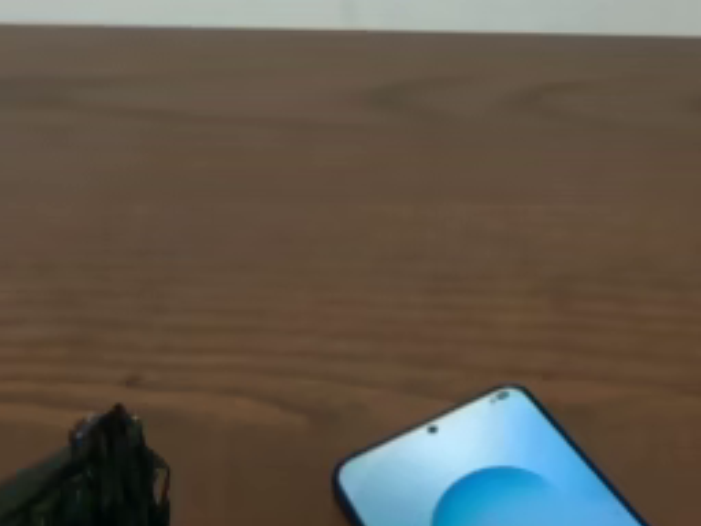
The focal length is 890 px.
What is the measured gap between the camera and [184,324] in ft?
1.257

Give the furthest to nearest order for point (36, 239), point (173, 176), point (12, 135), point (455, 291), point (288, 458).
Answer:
point (12, 135)
point (173, 176)
point (36, 239)
point (455, 291)
point (288, 458)

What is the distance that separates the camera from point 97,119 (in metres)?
0.528

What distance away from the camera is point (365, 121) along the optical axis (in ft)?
1.671

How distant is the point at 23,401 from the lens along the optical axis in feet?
1.171

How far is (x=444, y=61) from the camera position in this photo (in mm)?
568

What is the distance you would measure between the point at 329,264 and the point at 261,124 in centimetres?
13.7

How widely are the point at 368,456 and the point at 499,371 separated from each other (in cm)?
6.5

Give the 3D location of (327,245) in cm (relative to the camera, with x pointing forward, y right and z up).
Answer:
(41.8, -0.9, 0.9)

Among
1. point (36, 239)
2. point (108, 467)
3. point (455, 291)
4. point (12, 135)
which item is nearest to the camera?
point (108, 467)

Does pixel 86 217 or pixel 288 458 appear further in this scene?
pixel 86 217

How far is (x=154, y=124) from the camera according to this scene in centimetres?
51.9

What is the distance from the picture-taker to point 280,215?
0.439 meters

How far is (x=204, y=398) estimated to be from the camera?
349mm

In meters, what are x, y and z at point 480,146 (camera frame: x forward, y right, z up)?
(0.480, 0.071, 0.063)

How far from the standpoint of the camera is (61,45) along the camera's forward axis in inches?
23.95

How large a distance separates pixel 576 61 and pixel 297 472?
13.94 inches

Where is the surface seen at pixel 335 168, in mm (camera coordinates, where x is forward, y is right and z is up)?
(471, -6, 49)

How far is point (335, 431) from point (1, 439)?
0.370 feet

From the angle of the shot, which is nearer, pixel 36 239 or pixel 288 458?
pixel 288 458

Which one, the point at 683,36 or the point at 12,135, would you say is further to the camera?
the point at 683,36

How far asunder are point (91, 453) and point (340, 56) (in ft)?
1.655

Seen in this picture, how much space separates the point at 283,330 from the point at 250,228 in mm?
75
